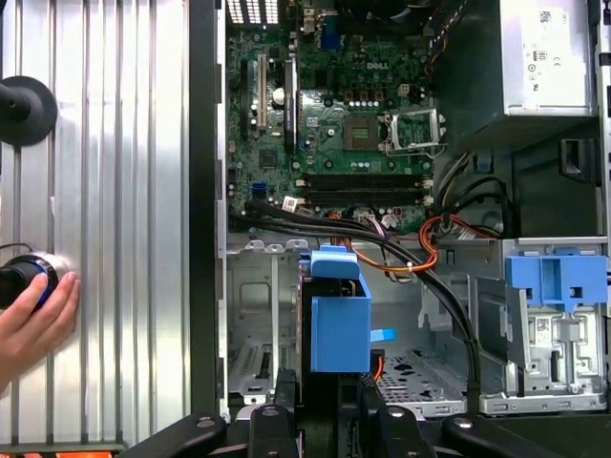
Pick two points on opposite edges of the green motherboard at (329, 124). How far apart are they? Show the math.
Physical size ≈ 21.5 cm
Edge pixels: (329, 211), (331, 23)
Apparent size = √((331 − 329)² + (211 − 23)²) = 188 px
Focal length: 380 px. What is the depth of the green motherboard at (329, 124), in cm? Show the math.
Distance = focal length × physical size / apparent size = 380 × 21.5 / 188 = 43.5 cm
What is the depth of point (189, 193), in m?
0.283
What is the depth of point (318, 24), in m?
0.434
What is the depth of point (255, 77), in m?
0.444
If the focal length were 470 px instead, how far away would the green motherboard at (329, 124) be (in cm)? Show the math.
Distance = focal length × physical size / apparent size = 470 × 21.5 / 188 = 53.8 cm
